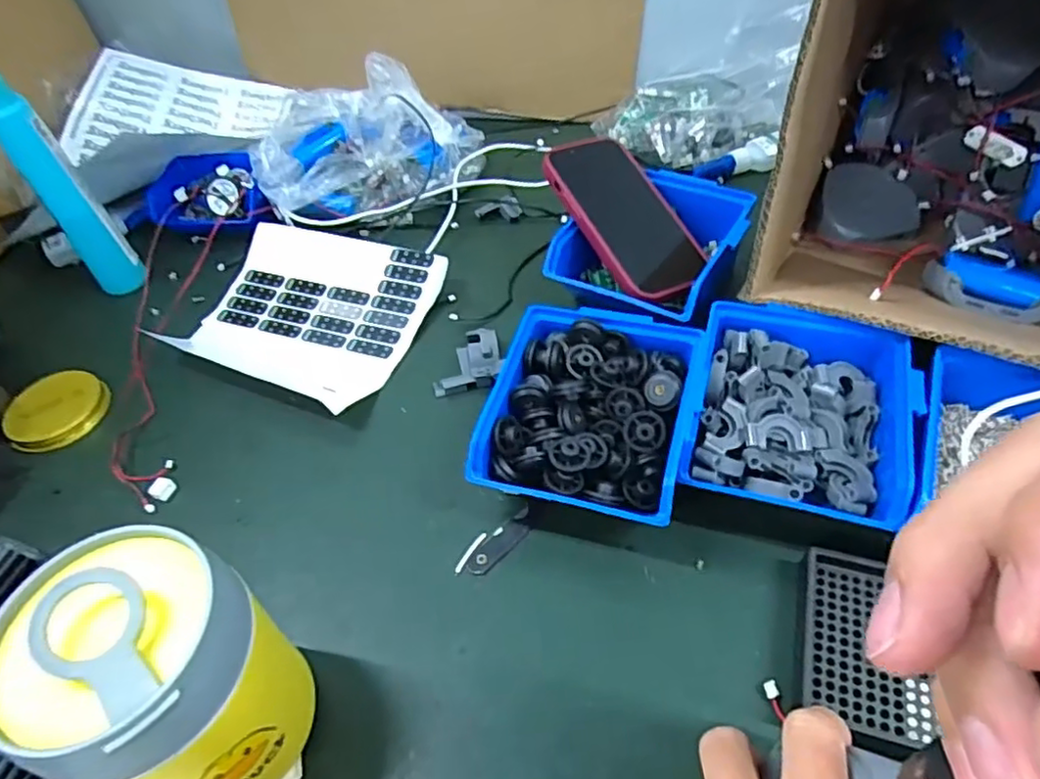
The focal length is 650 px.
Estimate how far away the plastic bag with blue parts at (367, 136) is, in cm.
60.2
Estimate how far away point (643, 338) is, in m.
0.373
